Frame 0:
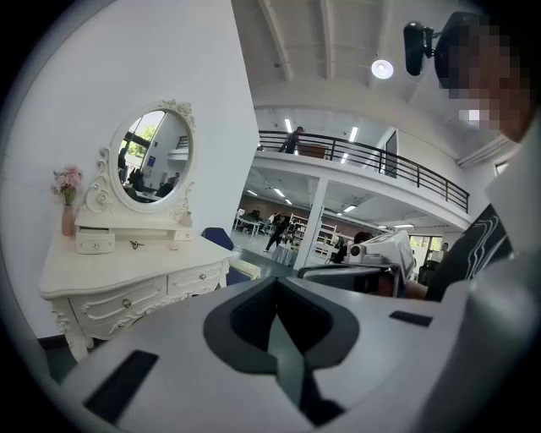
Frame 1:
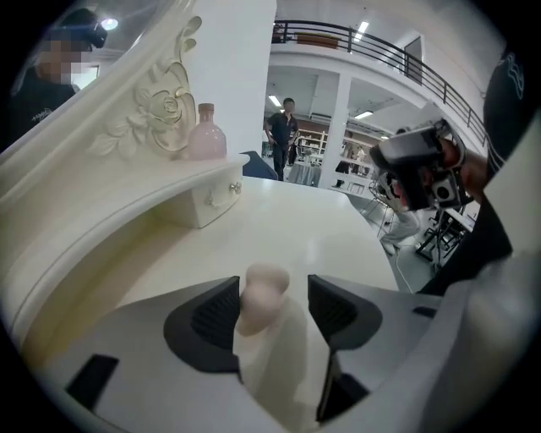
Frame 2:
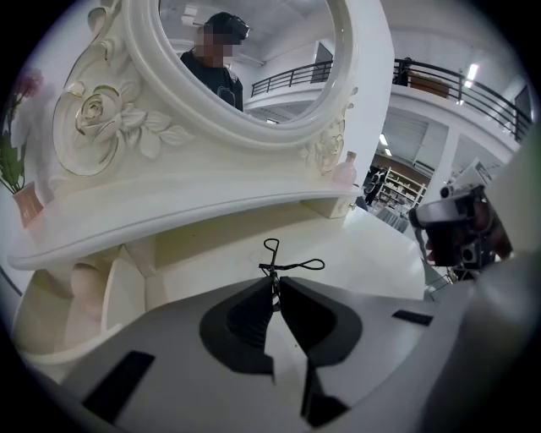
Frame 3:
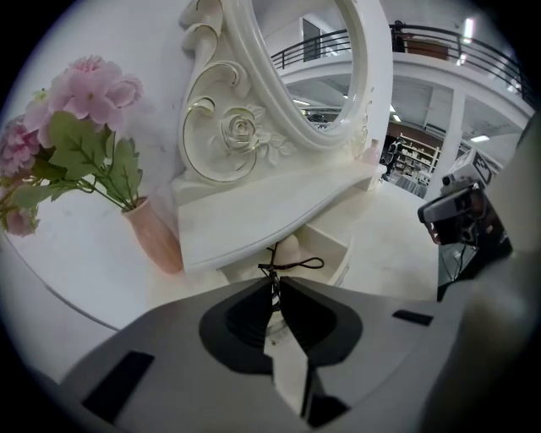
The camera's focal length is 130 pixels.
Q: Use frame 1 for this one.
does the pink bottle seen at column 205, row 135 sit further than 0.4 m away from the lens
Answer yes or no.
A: No.
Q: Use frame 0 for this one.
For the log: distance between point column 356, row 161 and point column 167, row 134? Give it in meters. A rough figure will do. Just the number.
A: 4.1
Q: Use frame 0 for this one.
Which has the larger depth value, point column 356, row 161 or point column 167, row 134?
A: point column 356, row 161
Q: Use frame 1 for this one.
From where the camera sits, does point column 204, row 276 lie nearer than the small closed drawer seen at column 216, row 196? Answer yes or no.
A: Yes.
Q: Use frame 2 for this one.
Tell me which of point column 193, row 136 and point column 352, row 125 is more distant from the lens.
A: point column 352, row 125
